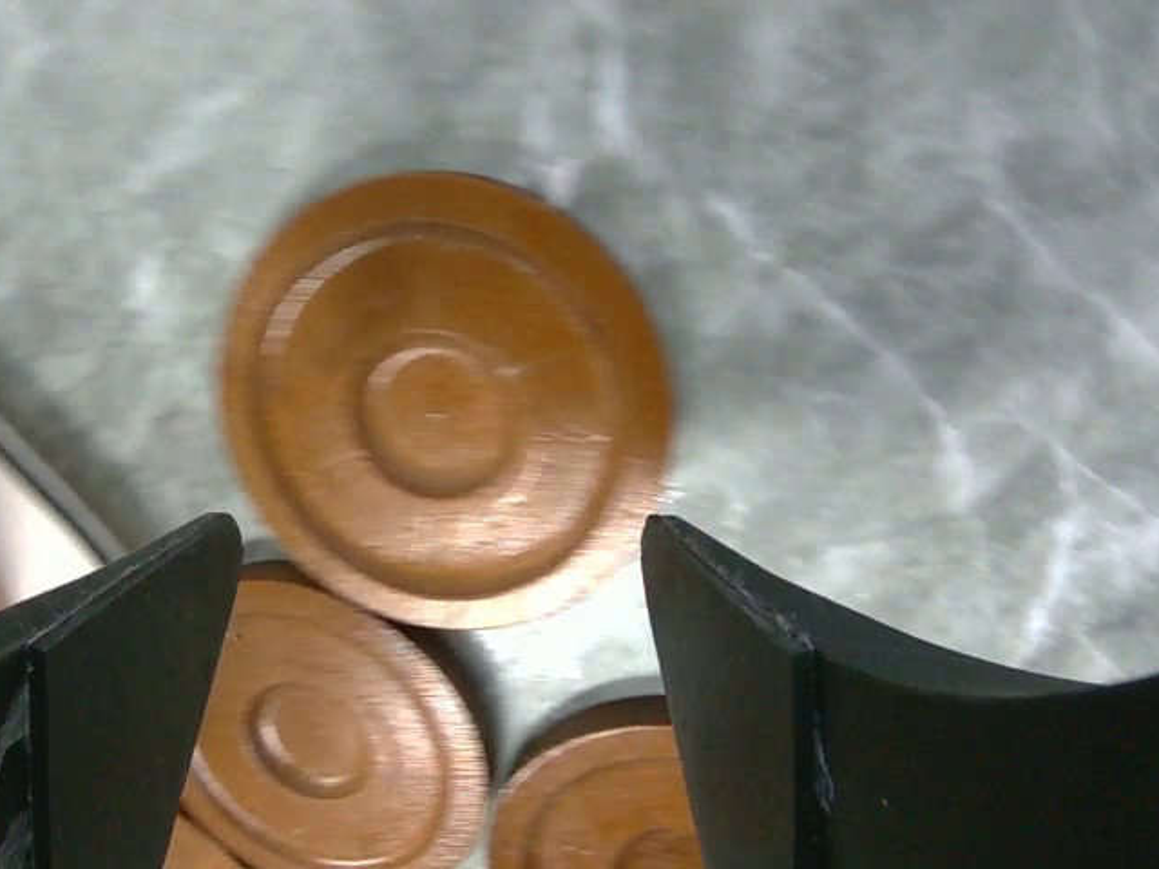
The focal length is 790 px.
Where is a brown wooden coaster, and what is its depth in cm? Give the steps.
Pixel: (446, 372)
Endpoints: (447, 172), (447, 627)
Span in the image = 627 - 172 = 455 px
Actual span: about 10.9 cm
Depth = focal length * actual span / span in the image = 790 * 10.9 / 455 = 18.9 cm
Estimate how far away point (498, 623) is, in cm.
19.7
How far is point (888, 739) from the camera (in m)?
0.06
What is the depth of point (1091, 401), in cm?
15.3
